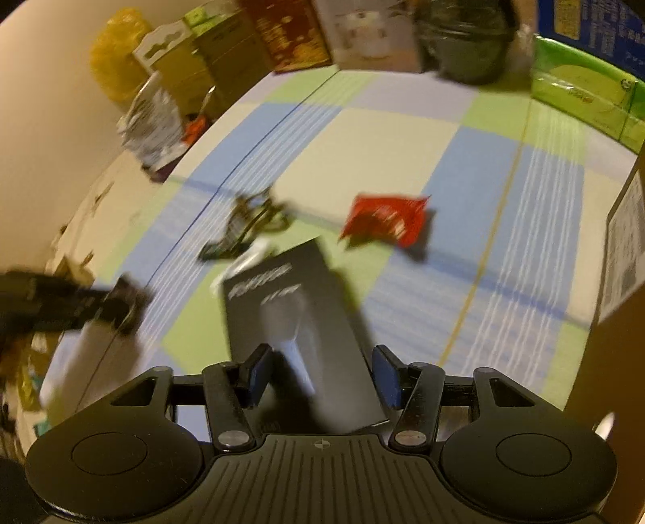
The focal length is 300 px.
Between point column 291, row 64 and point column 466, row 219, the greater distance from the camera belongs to point column 291, row 64.
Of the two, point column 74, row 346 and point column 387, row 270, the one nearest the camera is point column 387, row 270.
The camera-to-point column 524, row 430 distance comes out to 5.2 cm.
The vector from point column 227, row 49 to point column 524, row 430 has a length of 124.3 cm.
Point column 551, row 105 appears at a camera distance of 23.9 cm.
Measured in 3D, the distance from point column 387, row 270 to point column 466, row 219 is 7.8 cm.
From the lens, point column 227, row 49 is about 83.5 cm away.
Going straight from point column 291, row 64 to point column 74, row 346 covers 52.8 cm.
